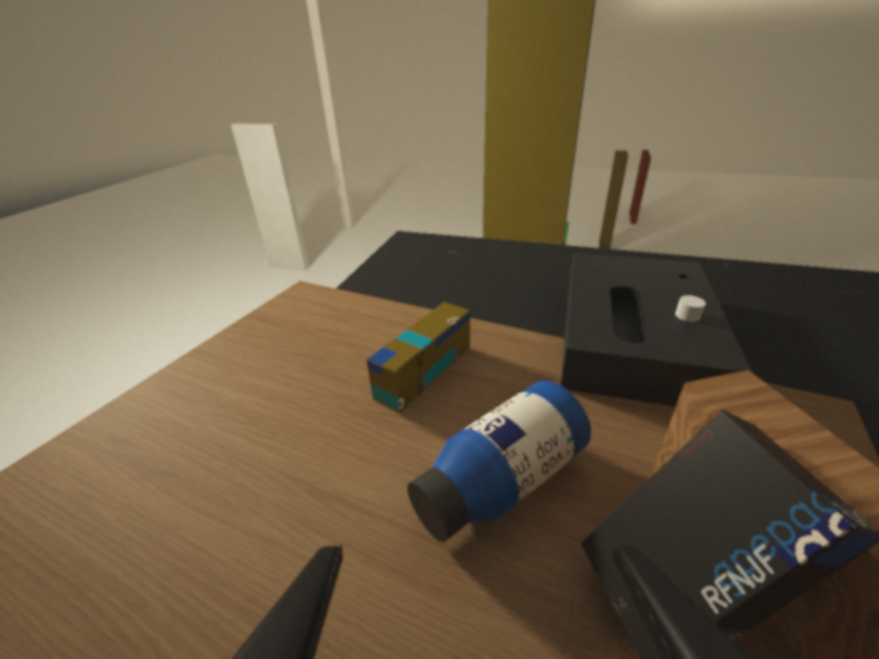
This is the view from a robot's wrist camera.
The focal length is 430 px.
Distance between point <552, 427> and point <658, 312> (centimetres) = 15.0
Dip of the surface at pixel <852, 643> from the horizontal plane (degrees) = 90
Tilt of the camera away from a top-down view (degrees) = 56
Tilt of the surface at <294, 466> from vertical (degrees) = 90
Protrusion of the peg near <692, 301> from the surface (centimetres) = 1.2
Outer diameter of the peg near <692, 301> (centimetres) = 1.5
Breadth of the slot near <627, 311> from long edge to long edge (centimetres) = 2.2
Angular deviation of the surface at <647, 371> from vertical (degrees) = 0
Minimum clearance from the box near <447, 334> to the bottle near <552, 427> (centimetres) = 5.7
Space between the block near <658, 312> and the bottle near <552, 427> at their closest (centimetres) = 4.1
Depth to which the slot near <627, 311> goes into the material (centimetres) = 1.4
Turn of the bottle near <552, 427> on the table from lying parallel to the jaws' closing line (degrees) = 39
